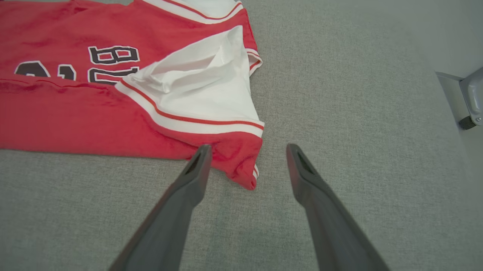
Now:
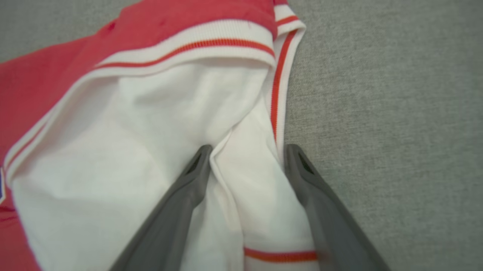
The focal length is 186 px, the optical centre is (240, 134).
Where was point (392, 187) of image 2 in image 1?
[294, 214]
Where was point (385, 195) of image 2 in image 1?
[290, 218]
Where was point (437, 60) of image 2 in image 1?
[332, 154]
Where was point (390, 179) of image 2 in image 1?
[295, 210]
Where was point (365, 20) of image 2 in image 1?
[301, 125]
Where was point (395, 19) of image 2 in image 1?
[317, 128]
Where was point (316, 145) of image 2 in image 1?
[261, 182]
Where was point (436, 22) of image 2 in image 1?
[337, 135]
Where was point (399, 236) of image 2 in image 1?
[293, 242]
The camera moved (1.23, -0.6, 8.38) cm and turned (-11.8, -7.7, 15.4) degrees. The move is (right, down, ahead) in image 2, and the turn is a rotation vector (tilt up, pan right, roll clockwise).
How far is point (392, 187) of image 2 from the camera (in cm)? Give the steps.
In image 1: (294, 214)
Lens distortion: small
Without the rotation = (294, 214) rotated by (11.8, 7.7, -15.4) degrees = (333, 155)
Shift in x = 333 - 392 = -59 px
Pixels from centre = 333 - 240 = 93 px
Depth = (focal length × move right - pixels from centre × move ahead) / shift = (186 × 1.23 - 93 × 8.38) / (-59) = (228.78 - 779.34) / (-59) = -550.56 / (-59) = 9.3 cm
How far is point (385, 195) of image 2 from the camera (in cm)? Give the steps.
In image 1: (290, 218)
Lens distortion: small
Without the rotation = (290, 218) rotated by (11.8, 7.7, -15.4) degrees = (329, 160)
Shift in x = 329 - 385 = -56 px
Pixels from centre = 329 - 240 = 89 px
Depth = (focal length × move right - pixels from centre × move ahead) / shift = (186 × 1.23 - 89 × 8.38) / (-56) = (228.78 - 745.82) / (-56) = -517.04 / (-56) = 9.2 cm
